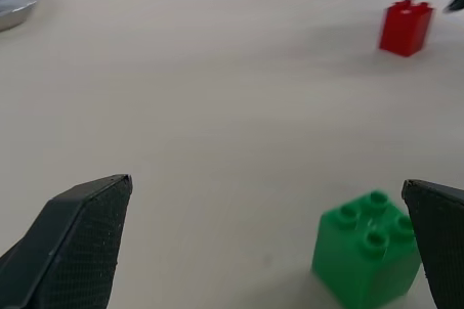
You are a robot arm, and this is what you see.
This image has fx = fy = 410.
Prompt: Tell me if the red cube near [407, 21] is wider than 90 mm.
A. No
B. Yes
Response: A

